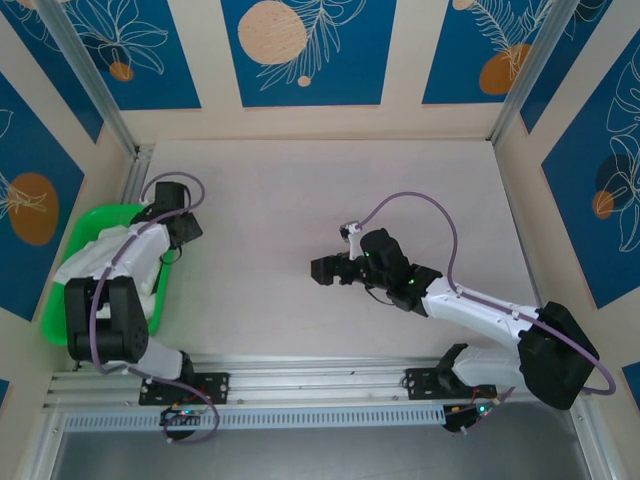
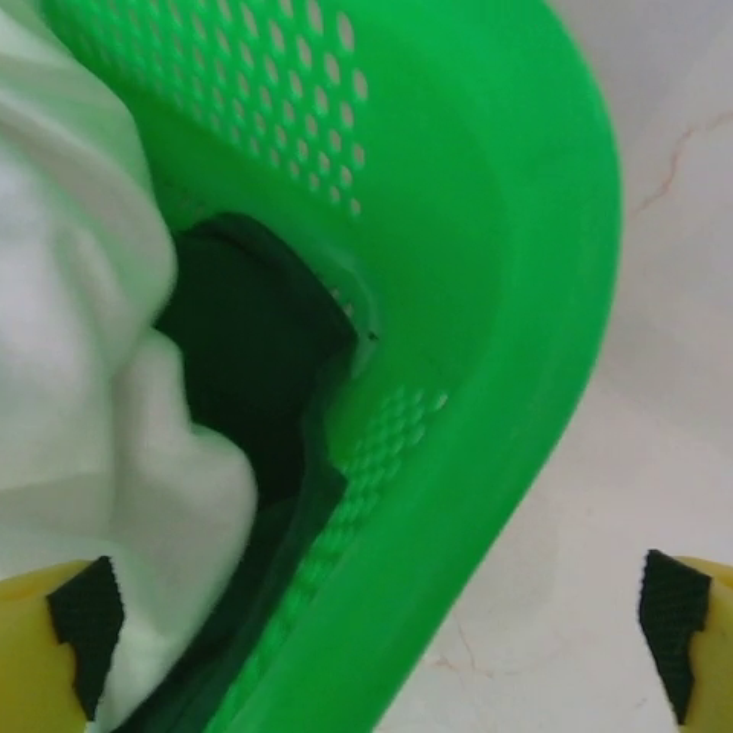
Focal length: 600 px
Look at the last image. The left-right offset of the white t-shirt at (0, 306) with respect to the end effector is 7 cm to the left.
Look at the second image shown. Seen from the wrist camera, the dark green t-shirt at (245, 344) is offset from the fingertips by 4 cm to the left.
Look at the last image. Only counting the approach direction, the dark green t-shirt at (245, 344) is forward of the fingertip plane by 9 cm.
